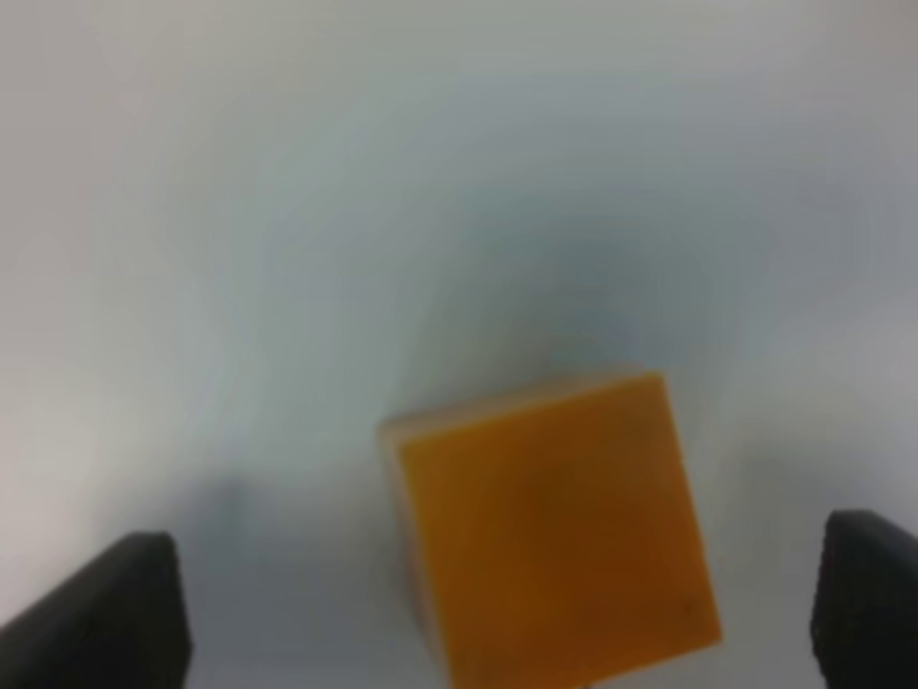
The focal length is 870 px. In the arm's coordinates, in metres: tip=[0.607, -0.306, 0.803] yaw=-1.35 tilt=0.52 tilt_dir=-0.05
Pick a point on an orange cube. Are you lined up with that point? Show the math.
Orange cube: at (552, 531)
Where the gripper would land: (477, 561)
Gap right in the image ≈ 0.010 m
Gap up in the image ≈ 0.004 m
Image right, in the arm's axes = (cos(yaw), sin(yaw)) = (cos(-1.35), sin(-1.35)) = (0.219, -0.976)
Image up, in the arm's axes = (-sin(yaw), cos(yaw)) = (0.976, 0.219)
Move = gap right × image right + gap up × image up = 0.010 × (0.219, -0.976) + 0.004 × (0.976, 0.219) = (0.006, -0.009) m
Target = tip + move = (0.607, -0.306) + (0.006, -0.009) = (0.613, -0.315) m
Length of the move = √(0.006² + (-0.009)²) = 0.011 m
Lined up (within 0.02 m)? 0.011 < 0.02, so yes
